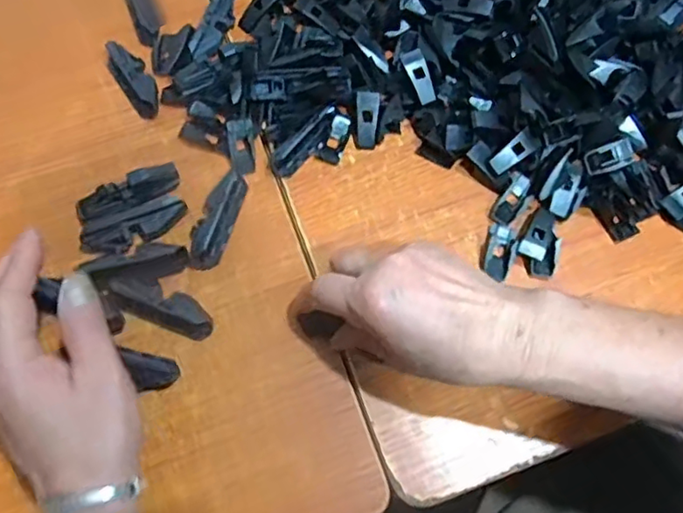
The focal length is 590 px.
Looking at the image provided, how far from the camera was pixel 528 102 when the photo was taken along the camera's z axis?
1.392ft

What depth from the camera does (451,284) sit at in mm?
323

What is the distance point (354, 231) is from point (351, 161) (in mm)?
59

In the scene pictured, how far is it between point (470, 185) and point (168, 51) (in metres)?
0.26

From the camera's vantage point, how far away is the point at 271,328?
0.40 metres

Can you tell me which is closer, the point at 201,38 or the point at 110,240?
the point at 110,240

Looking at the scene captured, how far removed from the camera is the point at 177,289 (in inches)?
15.87

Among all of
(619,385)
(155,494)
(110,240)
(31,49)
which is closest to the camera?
(619,385)

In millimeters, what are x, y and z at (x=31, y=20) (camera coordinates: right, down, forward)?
(-269, -204, 515)

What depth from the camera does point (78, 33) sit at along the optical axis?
0.50 metres

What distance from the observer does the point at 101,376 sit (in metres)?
0.30

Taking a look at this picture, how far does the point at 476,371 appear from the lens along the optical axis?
30.9 cm

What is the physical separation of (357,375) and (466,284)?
4.04 inches

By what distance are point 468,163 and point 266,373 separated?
8.34 inches

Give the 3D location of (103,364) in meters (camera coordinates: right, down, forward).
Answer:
(-0.123, 0.056, 0.306)

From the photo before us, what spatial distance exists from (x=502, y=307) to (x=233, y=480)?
191mm

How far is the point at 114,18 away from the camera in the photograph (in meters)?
0.51

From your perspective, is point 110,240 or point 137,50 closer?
point 110,240

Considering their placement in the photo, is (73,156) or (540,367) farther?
(73,156)

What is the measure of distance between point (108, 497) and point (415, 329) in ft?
0.57

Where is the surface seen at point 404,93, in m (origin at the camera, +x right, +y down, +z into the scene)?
(0.048, -0.125, 0.454)

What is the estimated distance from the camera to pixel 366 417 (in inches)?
14.63

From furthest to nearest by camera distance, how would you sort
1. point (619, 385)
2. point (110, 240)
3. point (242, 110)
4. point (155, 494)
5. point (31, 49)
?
1. point (31, 49)
2. point (242, 110)
3. point (110, 240)
4. point (155, 494)
5. point (619, 385)
